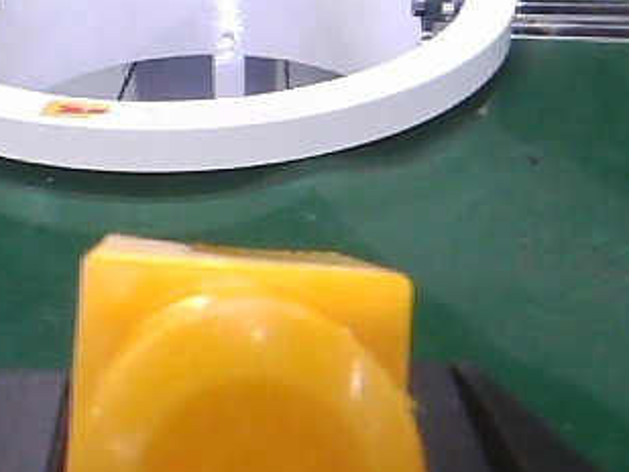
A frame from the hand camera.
Which is nearer in depth, the point at (53, 228) or the point at (320, 320)?
(A) the point at (320, 320) (B) the point at (53, 228)
(A) the point at (320, 320)
From where this photo was taken, how far away is the point at (330, 153)?
(A) 5.7 in (B) 27.0 in (C) 58.9 in (D) 12.4 in
(B) 27.0 in
What depth would a depth sensor at the camera report for the point at (397, 450)?
(A) 35.6 in (B) 16.7 in (C) 3.7 in (D) 7.8 in
(C) 3.7 in
is the point at (463, 269) more distant from the lens than the point at (575, 407)
(A) Yes (B) No
(A) Yes
